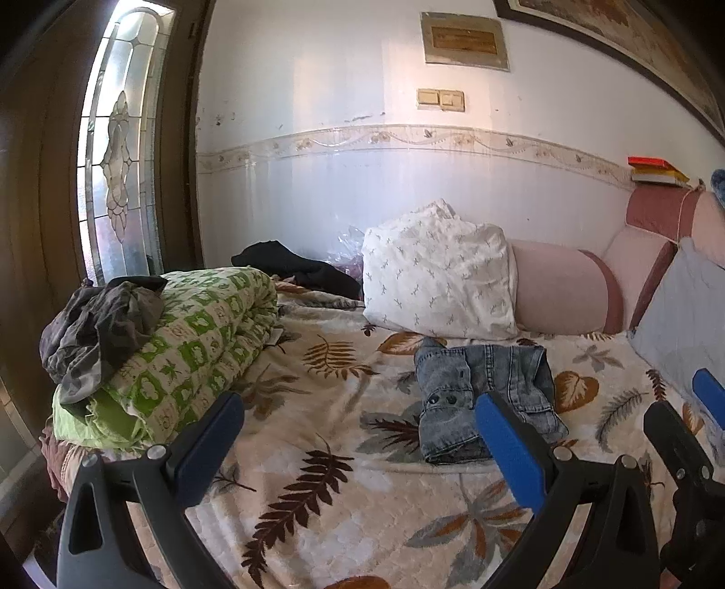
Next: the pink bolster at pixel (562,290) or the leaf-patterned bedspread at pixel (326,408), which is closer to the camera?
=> the leaf-patterned bedspread
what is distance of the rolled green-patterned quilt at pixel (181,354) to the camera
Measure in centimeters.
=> approx. 28.8 centimeters
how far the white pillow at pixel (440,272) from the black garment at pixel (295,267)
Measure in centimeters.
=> approx. 40.0 centimeters
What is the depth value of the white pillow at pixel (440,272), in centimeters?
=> approx. 61.9 centimeters
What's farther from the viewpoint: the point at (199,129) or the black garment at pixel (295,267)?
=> the point at (199,129)
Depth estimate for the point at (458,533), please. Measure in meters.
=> approx. 0.207 meters
